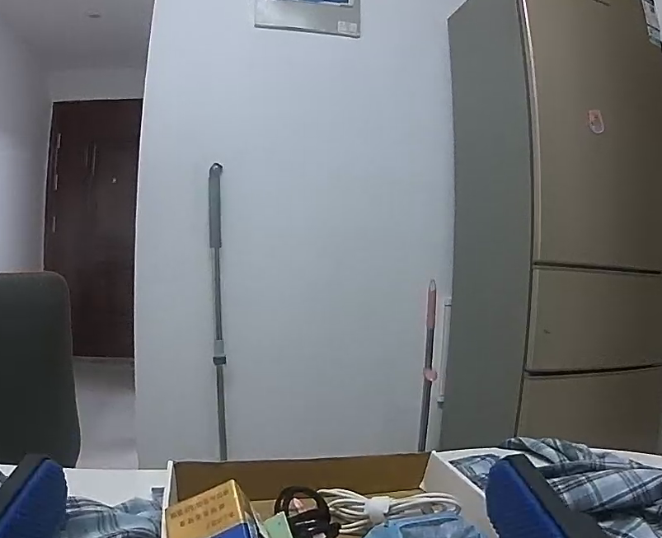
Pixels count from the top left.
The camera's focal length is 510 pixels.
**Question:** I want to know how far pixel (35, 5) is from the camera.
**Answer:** 246.8 centimeters

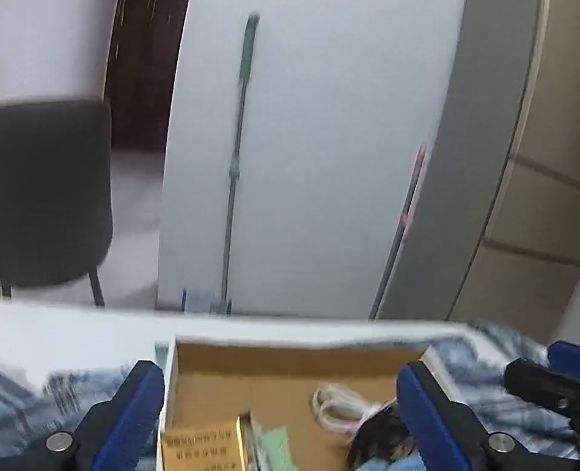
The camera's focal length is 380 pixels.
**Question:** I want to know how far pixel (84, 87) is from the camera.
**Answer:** 294.4 centimeters

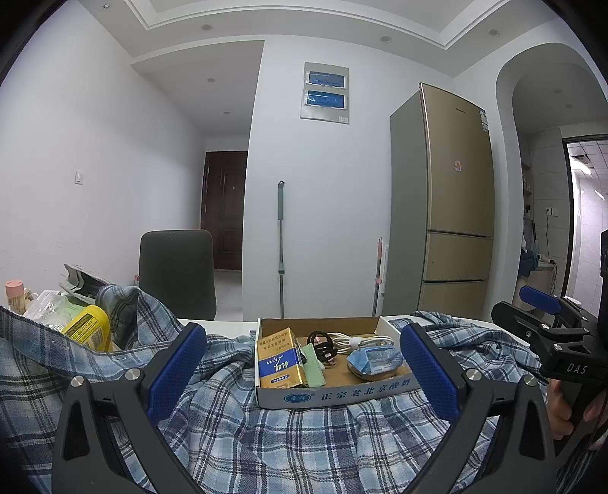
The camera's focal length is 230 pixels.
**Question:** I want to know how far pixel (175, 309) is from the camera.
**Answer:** 98.0 centimeters

